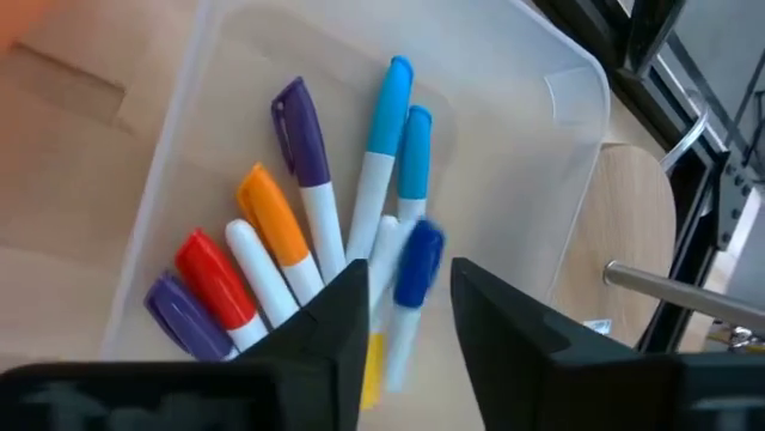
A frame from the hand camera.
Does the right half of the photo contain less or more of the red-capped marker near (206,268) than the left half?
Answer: less
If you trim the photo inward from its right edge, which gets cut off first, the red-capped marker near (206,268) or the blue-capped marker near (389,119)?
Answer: the blue-capped marker
